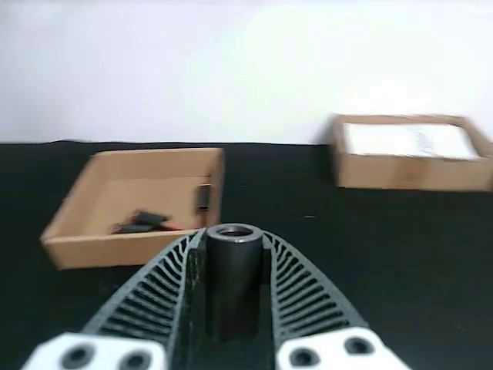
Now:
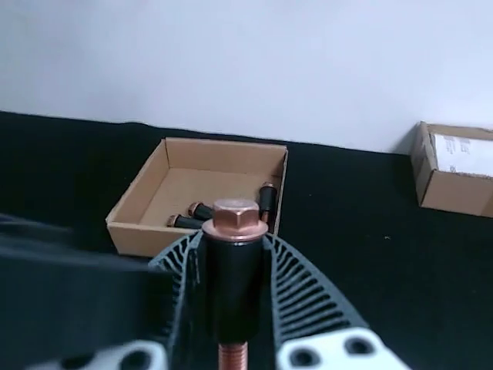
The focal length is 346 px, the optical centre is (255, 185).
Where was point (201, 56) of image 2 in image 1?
[125, 70]
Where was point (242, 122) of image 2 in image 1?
[173, 129]
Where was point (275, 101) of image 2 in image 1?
[202, 107]
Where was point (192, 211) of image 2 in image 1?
[133, 217]
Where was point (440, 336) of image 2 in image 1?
[359, 289]
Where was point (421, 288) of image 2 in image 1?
[342, 254]
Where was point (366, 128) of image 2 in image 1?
[287, 124]
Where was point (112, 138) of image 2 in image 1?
[42, 158]
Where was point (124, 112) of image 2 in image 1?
[52, 131]
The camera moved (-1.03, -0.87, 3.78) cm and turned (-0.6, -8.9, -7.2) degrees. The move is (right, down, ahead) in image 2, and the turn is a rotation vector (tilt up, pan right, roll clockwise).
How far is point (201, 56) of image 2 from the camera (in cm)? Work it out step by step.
Same point in image 1: (125, 70)
Lens distortion: small
Without the rotation = (125, 70) rotated by (0.6, 8.9, 7.2) degrees = (198, 59)
Disparity in x = 198 - 201 = -3 px, too small to triangulate
Depth by eye ≈ 47.5 cm
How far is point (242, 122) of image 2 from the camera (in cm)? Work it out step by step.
Same point in image 1: (173, 129)
Lens distortion: small
Without the rotation = (173, 129) rotated by (0.6, 8.9, 7.2) degrees = (236, 120)
Disparity in x = 236 - 242 = -6 px, too small to triangulate
Depth by eye ≈ 51.0 cm
